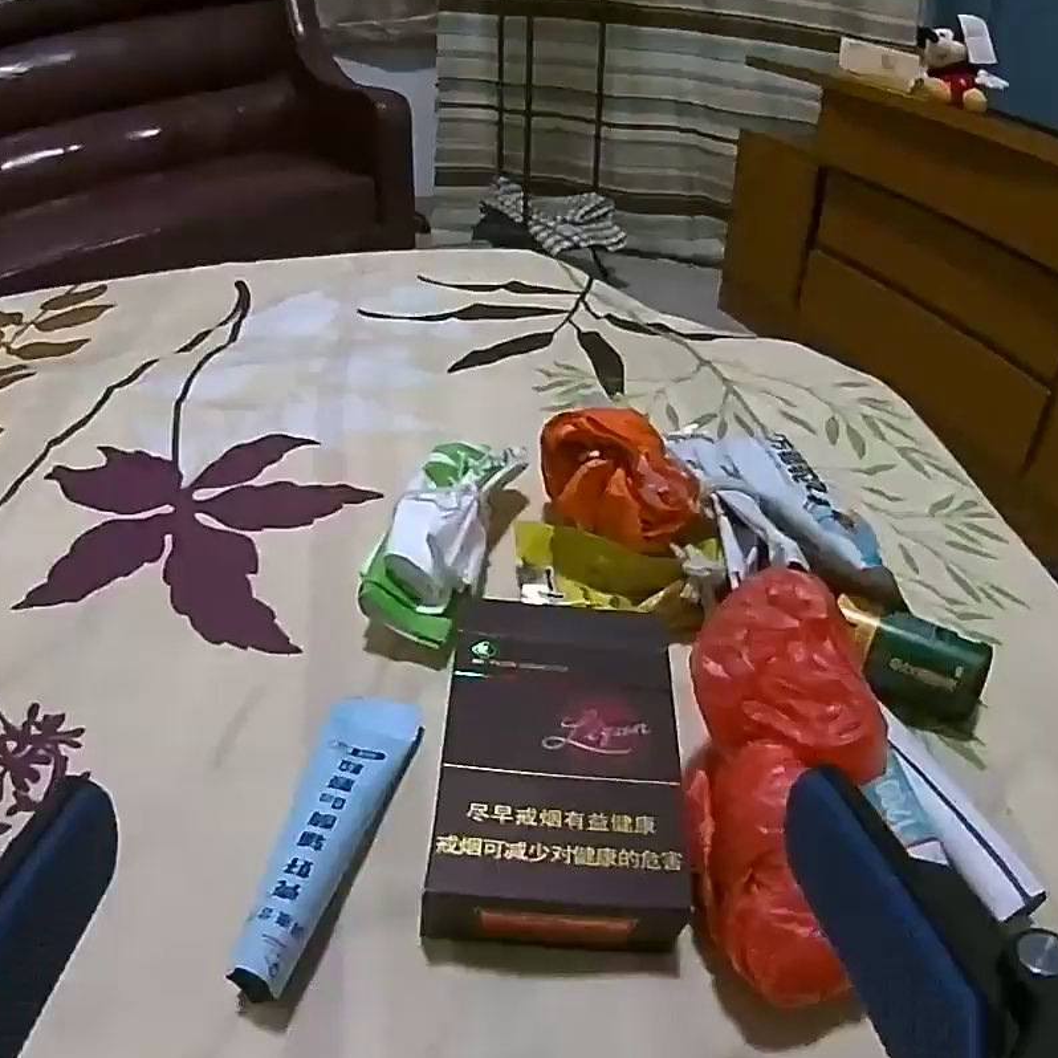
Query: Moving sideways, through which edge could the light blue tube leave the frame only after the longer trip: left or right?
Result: right
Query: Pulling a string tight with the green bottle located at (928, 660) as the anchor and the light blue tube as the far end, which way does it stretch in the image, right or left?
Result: left
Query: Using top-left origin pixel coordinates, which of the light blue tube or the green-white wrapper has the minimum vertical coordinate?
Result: the green-white wrapper
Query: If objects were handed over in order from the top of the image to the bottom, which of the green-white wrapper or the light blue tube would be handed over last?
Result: the light blue tube
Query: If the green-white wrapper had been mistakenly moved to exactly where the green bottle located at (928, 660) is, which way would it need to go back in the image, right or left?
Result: left
